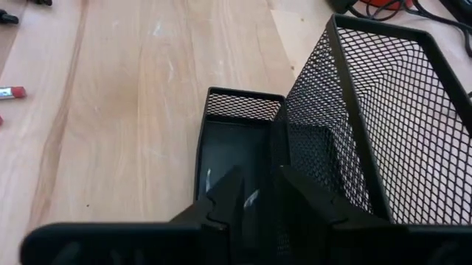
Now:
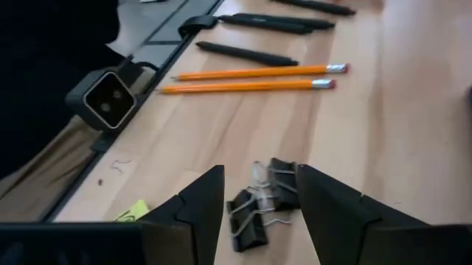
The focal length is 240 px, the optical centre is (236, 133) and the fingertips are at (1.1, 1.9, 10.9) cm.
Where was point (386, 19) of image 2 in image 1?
[88, 18]
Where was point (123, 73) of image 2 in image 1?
out of view
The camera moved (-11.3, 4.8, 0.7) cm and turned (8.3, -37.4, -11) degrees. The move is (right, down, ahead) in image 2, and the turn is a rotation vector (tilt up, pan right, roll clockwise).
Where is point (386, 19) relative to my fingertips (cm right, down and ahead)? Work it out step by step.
Same point in image 1: (88, 18)
Lens distortion: small
Corrected for the turn = (88, 18) rotated by (-8.3, 37.4, 11) degrees = (279, 62)
Disparity in x = 279 - 386 = -107 px
Pixels from centre = 279 - 236 = 43 px
Depth = (focal length × move right - pixels from centre × move ahead) / disparity = (240 × (-11.3) - 43 × 0.7) / (-107) = (-2712 - 30.1) / (-107) = -2742.1 / (-107) = 25.6 cm
Right of the camera ≈ 16.1 cm
Down from the camera ≈ -12.4 cm
From the fingertips = (right, down, depth) - fingertips = (16.1, -12.4, 25.6) - (1.1, 1.9, 10.9) = (15.0, -14.3, 14.7) cm
If I closed now, would that point be between the fingertips? no
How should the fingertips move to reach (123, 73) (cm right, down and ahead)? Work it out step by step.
Same point in image 1: out of view, so can't triangulate
Estimated depth ≈ 24.5 cm
Right of the camera ≈ -11.7 cm
Down from the camera ≈ -6.2 cm
From the fingertips = (right, down, depth) - fingertips = (-11.7, -6.2, 24.5) - (1.1, 1.9, 10.9) = (-12.8, -8.1, 13.6) cm
If I closed now, would that point be between the fingertips? no
